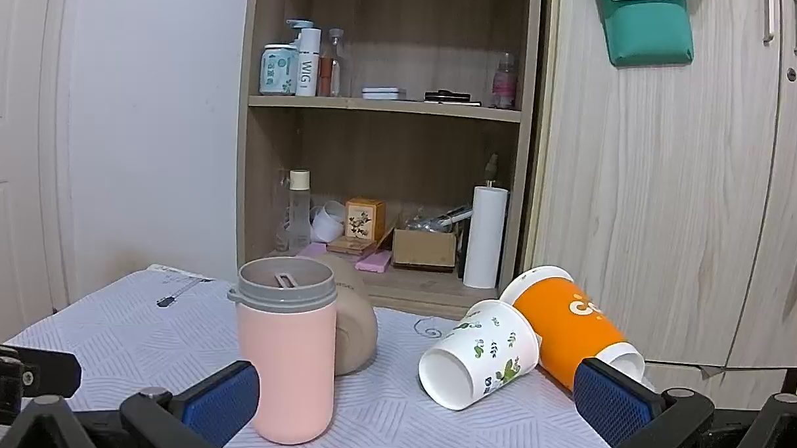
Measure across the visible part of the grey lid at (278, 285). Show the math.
True size: about 5.6 cm
Edge pixels: (237, 285), (335, 285)
Size in pixels = 335 - 237 = 98 px
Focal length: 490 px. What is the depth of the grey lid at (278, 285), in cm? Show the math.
Distance from the camera = focal length * true size / size in pixels = 490 * 5.6 / 98 = 28.0 cm
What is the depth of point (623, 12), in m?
0.57
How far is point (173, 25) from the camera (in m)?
1.10
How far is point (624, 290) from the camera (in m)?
0.70
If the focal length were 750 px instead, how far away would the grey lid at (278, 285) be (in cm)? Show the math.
Distance from the camera = focal length * true size / size in pixels = 750 * 5.6 / 98 = 42.9 cm
